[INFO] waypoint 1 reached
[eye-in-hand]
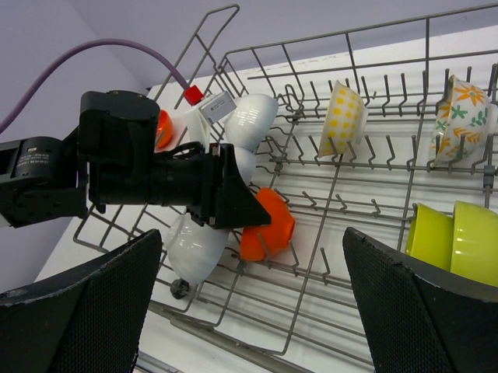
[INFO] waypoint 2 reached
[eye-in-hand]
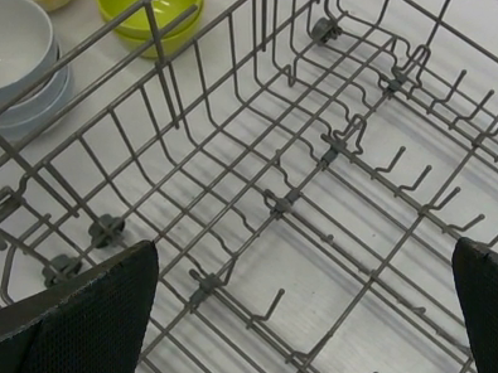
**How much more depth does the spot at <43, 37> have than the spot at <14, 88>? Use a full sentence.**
The spot at <43, 37> is farther from the camera than the spot at <14, 88> by 7.2cm.

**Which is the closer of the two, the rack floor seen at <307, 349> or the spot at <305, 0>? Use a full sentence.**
Checking the rack floor seen at <307, 349> against the spot at <305, 0>, the one with less depth is the rack floor seen at <307, 349>.

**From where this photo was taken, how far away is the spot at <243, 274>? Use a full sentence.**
In camera coordinates, the spot at <243, 274> has a depth of 46.9cm.

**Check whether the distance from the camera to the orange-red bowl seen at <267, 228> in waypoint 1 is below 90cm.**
Yes.

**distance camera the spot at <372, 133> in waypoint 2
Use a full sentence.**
The spot at <372, 133> in waypoint 2 is at a depth of 52.7cm.

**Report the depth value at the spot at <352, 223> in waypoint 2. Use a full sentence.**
The z-distance from the camera to the spot at <352, 223> in waypoint 2 is 48.6cm.

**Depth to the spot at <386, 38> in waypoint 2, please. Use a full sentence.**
The z-distance from the camera to the spot at <386, 38> in waypoint 2 is 58.2cm.

